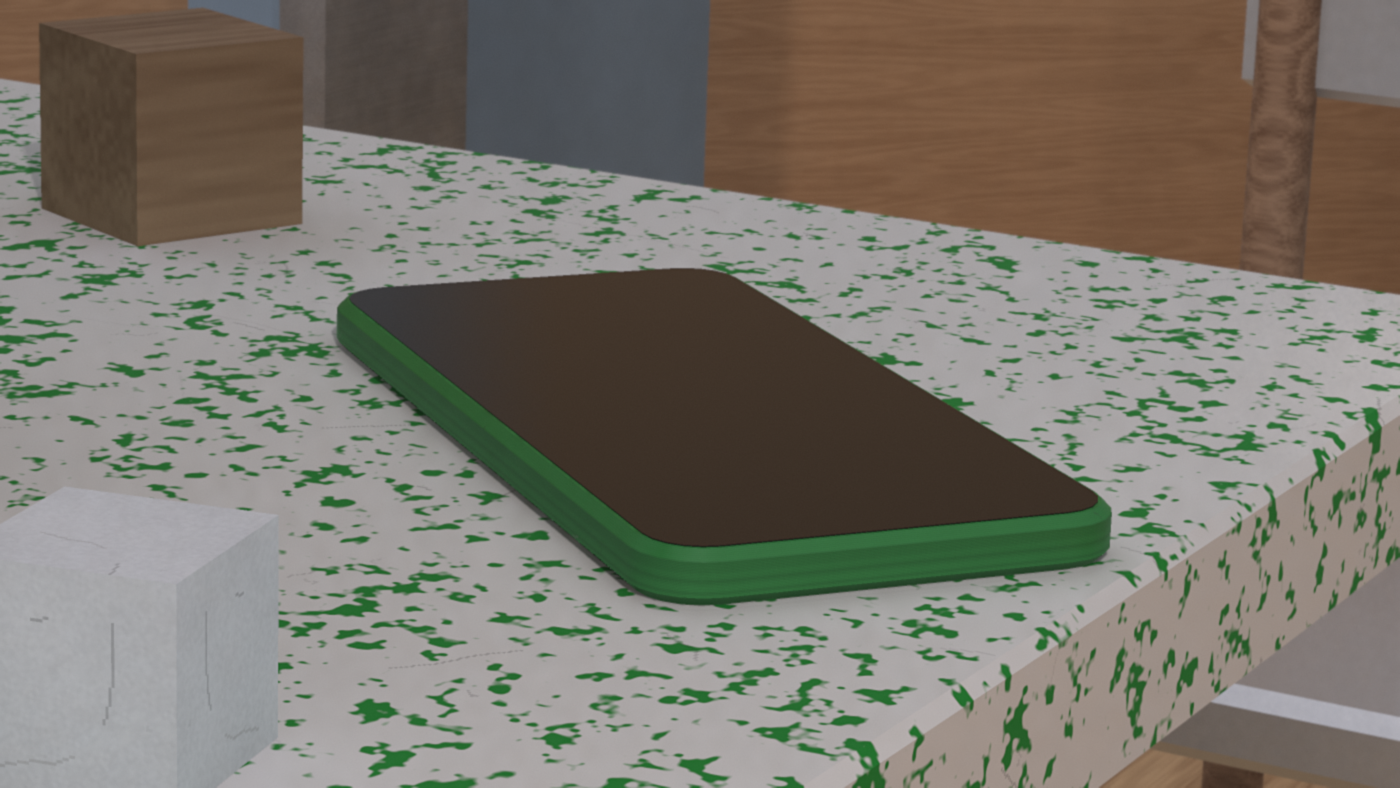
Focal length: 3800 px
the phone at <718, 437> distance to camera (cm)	55.5
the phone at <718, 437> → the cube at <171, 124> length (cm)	17.6
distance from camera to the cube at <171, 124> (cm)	69.0
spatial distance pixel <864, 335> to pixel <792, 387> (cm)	6.7
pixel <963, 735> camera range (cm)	48.0
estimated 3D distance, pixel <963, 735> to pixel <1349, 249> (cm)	286.4
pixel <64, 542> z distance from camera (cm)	43.5
